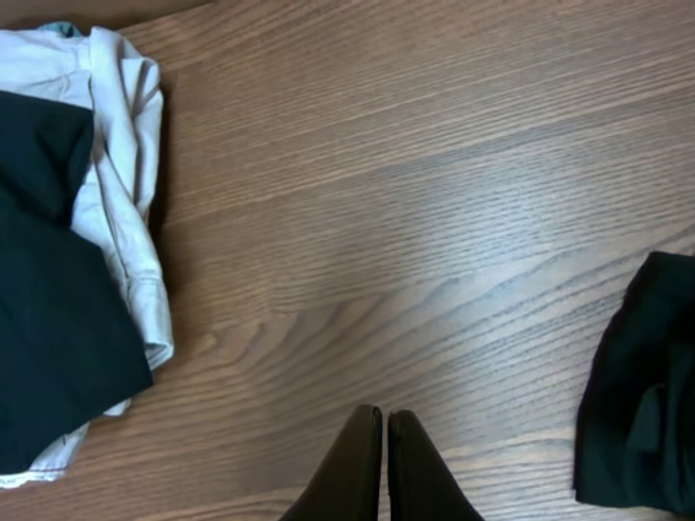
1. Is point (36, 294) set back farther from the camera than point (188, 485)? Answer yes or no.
No
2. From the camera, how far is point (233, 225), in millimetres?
366
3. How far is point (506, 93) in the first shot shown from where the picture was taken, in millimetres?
337
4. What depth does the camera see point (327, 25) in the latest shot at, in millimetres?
364
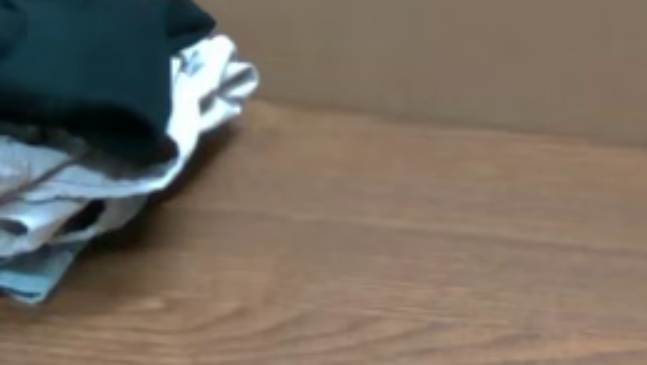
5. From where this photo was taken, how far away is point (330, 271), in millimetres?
435
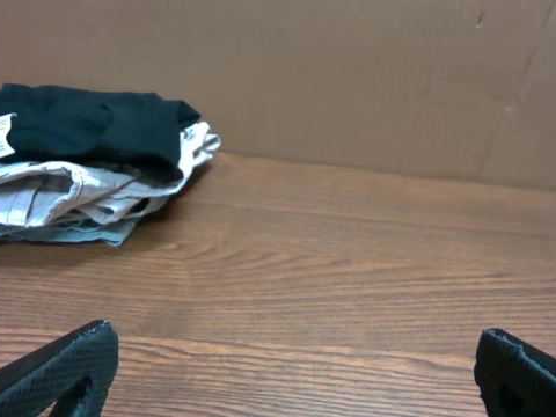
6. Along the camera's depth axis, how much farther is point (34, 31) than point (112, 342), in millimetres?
438
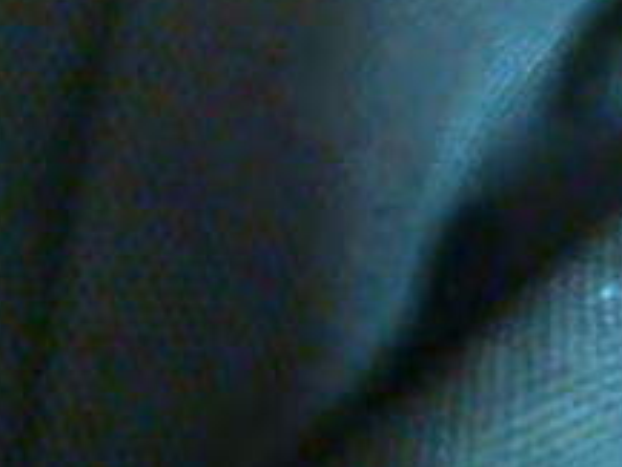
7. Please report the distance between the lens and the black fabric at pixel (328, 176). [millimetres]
78
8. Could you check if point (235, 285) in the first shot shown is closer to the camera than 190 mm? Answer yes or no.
No
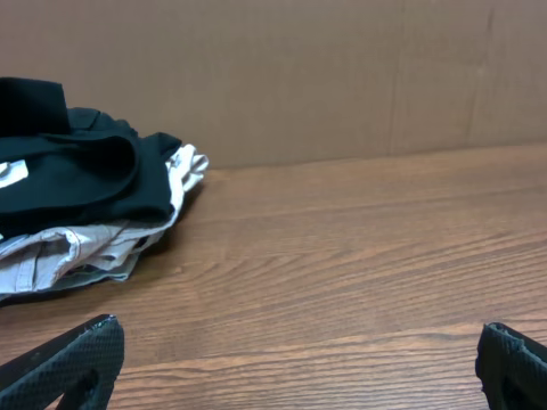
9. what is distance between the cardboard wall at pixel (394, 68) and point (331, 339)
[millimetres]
435
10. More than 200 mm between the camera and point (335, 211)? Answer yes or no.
Yes
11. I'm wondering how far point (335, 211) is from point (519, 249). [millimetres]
216
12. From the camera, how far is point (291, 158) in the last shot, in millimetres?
629
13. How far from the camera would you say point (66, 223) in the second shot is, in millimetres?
392
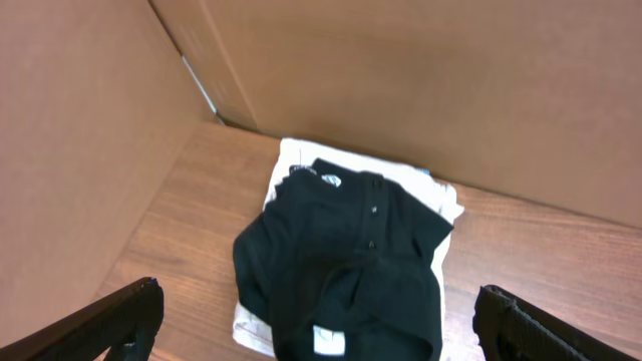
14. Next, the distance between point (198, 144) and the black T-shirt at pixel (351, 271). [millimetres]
413
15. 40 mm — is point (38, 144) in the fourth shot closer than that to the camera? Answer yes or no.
No
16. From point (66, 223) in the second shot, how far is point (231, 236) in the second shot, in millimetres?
95
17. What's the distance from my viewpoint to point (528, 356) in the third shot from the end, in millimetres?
68
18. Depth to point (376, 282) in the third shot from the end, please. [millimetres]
78
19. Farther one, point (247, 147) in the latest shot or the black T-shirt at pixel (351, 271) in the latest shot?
point (247, 147) in the latest shot
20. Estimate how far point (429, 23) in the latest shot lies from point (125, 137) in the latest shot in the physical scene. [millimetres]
431
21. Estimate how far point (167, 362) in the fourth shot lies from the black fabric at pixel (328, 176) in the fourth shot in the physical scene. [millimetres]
21
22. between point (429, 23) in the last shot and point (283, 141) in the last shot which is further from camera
point (283, 141) in the last shot
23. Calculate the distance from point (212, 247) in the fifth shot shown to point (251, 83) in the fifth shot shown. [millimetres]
268
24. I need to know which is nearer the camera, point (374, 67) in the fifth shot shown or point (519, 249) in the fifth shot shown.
point (519, 249) in the fifth shot shown
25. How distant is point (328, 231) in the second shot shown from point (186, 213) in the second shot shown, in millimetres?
81
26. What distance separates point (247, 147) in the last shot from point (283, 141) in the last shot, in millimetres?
109
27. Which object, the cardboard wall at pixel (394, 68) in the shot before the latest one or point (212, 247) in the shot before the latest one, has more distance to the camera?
cardboard wall at pixel (394, 68) in the shot before the latest one
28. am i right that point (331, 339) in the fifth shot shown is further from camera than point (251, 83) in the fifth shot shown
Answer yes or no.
No
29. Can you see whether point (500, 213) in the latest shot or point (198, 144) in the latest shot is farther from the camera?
point (198, 144) in the latest shot
